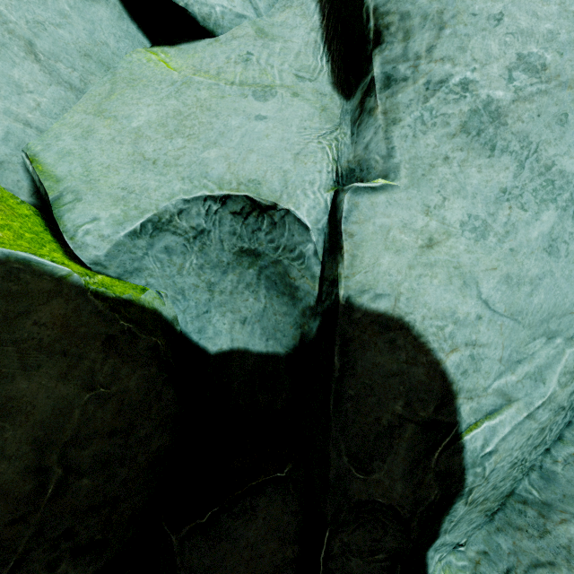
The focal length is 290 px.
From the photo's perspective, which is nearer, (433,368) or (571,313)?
(433,368)

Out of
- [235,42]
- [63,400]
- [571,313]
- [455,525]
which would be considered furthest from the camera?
[235,42]

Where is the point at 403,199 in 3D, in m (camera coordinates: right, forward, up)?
(0.57, 1.40, 0.43)

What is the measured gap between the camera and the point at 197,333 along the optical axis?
6.29 feet

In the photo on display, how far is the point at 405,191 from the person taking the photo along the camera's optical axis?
1.41m

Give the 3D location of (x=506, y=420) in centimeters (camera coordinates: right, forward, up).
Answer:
(109, 142, -66)

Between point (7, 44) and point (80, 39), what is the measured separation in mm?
384

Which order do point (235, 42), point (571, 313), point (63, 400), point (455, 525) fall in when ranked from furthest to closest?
point (235, 42)
point (455, 525)
point (571, 313)
point (63, 400)

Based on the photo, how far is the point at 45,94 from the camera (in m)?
1.72

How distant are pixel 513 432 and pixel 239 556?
5.22ft

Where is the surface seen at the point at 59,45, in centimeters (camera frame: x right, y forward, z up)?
(-138, 174, 147)

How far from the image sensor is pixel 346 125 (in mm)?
1703

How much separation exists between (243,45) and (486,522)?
352 cm

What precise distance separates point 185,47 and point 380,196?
73.3 inches

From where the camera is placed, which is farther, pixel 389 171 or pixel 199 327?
pixel 199 327

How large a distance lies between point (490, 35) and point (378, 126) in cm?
65

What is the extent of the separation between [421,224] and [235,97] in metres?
1.39

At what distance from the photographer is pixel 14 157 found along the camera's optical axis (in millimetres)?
1666

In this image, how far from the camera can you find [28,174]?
5.62ft

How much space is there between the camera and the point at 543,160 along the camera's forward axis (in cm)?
139

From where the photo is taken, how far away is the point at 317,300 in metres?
1.60

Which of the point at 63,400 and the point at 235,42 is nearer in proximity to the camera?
the point at 63,400

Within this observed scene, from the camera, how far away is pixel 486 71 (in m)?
1.40
